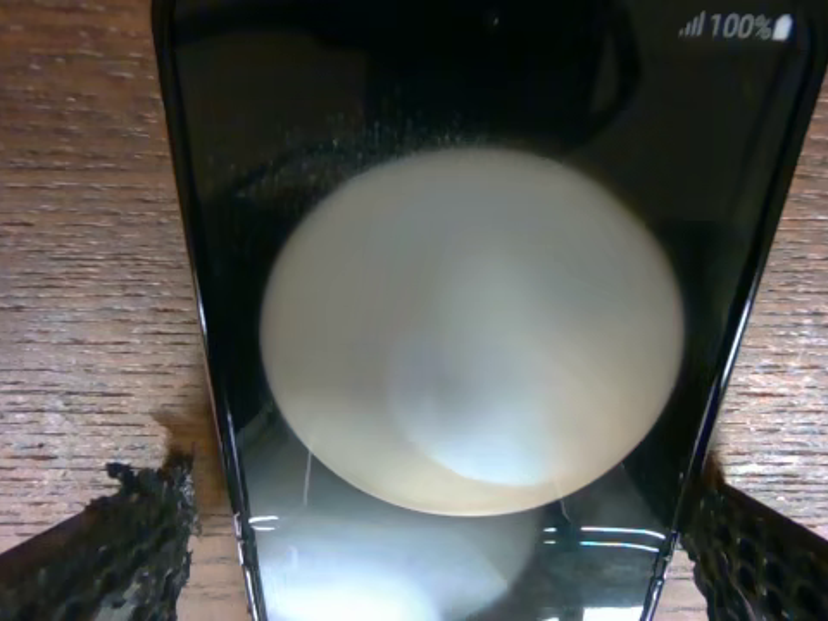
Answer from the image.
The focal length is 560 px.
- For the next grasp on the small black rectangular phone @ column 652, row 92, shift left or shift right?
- Right, judging by the image.
